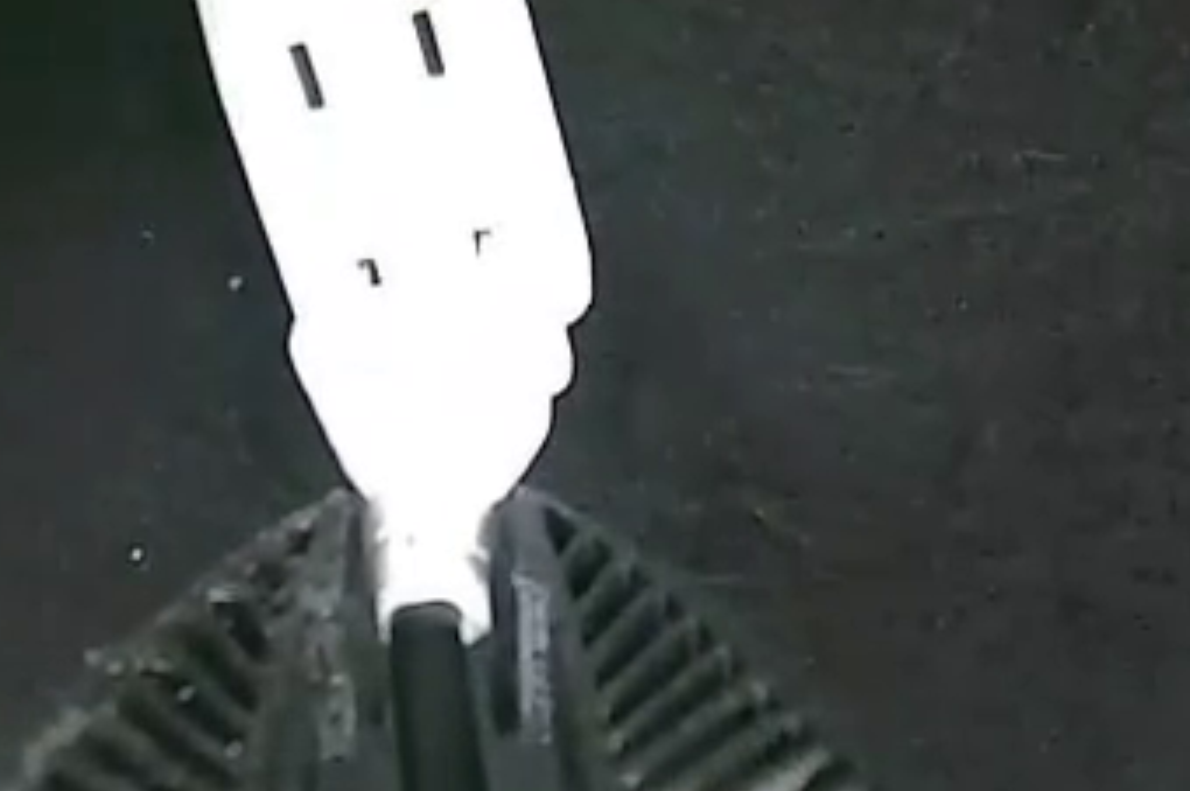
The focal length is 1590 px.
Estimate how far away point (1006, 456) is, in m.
0.196
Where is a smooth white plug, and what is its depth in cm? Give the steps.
Pixel: (369, 36)
Edge pixels: (270, 237), (563, 155)
Size in the image = √((563 - 270)² + (237 - 155)²) = 304 px
Real size ≈ 2.8 cm
Depth = focal length × real size / size in the image = 1590 × 2.8 / 304 = 14.6 cm
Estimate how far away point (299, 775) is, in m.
0.105
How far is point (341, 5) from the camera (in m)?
0.143
